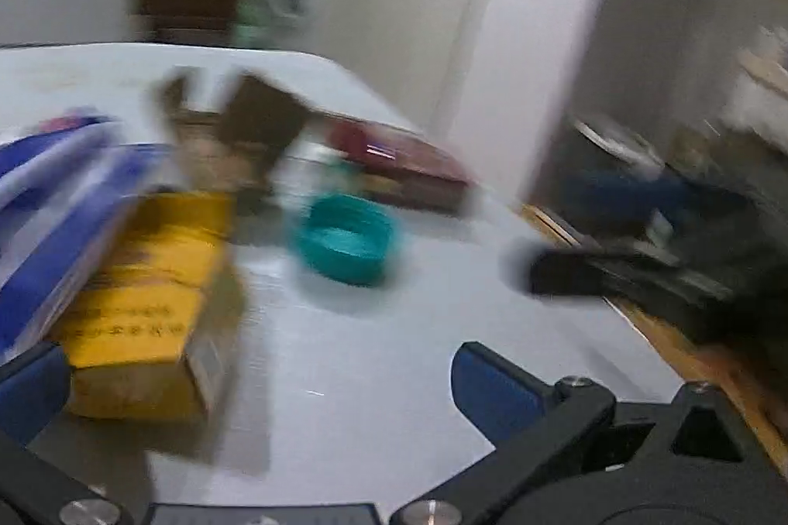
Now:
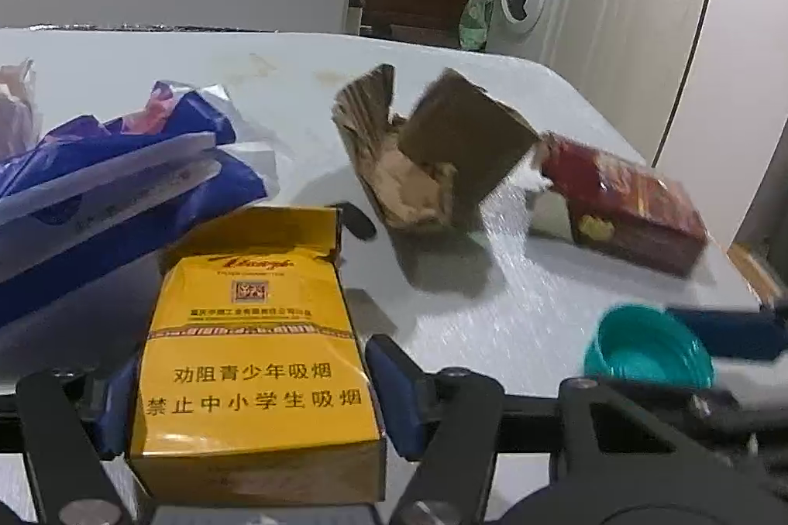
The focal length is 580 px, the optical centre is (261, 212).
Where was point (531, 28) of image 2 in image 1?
[308, 22]
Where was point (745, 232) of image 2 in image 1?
[528, 186]
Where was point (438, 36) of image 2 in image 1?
[212, 34]
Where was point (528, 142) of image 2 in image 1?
[316, 120]
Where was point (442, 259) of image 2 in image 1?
[256, 218]
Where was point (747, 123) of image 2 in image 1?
[522, 92]
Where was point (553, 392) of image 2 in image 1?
[363, 304]
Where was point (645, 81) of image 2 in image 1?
[419, 62]
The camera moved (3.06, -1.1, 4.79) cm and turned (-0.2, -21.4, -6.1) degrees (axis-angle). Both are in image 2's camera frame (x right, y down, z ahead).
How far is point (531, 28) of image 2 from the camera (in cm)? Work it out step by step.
In image 1: (308, 22)
Lens distortion: too large to triangulate
Estimated depth ~ 226.5 cm
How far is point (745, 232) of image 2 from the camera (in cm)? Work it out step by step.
In image 1: (528, 186)
Lens distortion: too large to triangulate
Estimated depth ~ 106.9 cm
